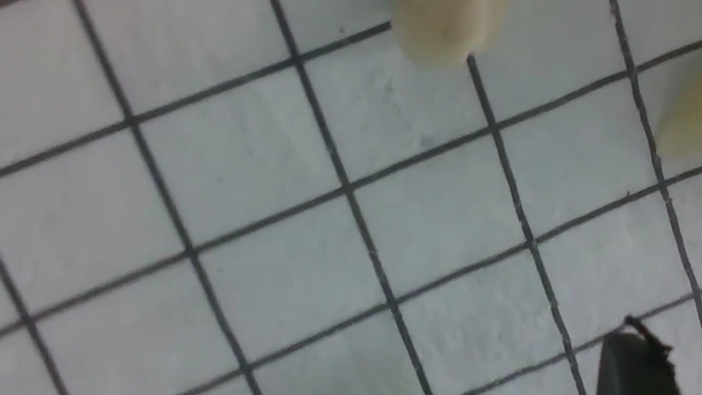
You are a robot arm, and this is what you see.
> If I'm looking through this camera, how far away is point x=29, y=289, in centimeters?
23.6 centimeters
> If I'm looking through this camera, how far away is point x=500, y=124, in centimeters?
24.5 centimeters
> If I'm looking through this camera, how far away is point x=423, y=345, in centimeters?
25.4 centimeters
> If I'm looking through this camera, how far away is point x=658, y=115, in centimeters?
25.0 centimeters
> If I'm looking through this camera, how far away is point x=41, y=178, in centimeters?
23.2 centimeters
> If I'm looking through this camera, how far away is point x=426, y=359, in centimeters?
25.4 centimeters
